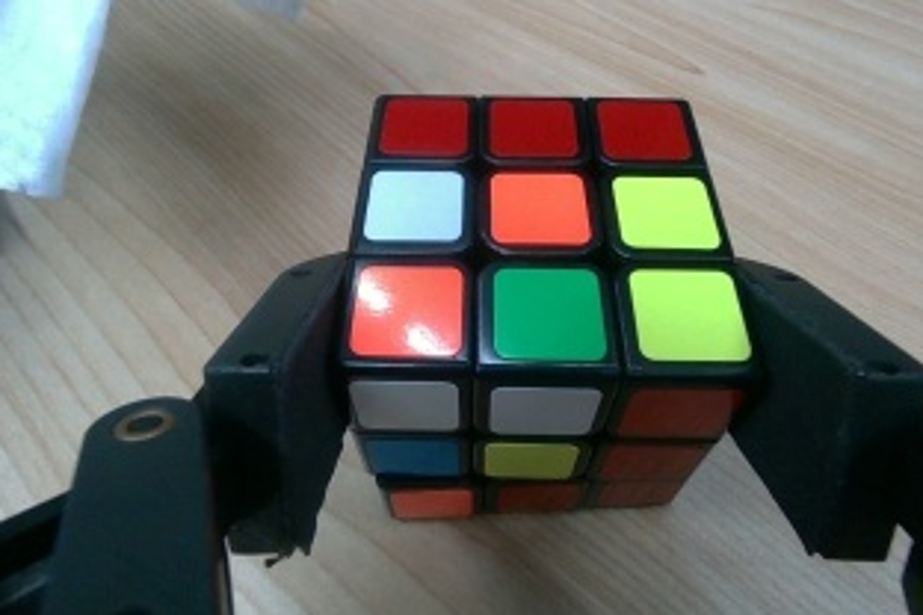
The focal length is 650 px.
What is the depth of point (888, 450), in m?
0.063
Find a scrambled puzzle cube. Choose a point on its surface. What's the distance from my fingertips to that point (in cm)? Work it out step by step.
Where the fingertips would meet: pixel (520, 312), depth ≈ 11.2 cm
Scrambled puzzle cube: pixel (545, 350), depth ≈ 7.2 cm
Forward = object depth - fingertip depth = 7.2 - 11.2 = -4.0 cm
Right of the fingertips ≈ 0.0 cm
Down from the fingertips ≈ 0.2 cm
Total distance = √(forward² + right² + down²) = √((-4.0)² + 0.0² + 0.2²) = 4.0 cm
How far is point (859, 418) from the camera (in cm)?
6.2
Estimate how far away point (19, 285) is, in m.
0.162
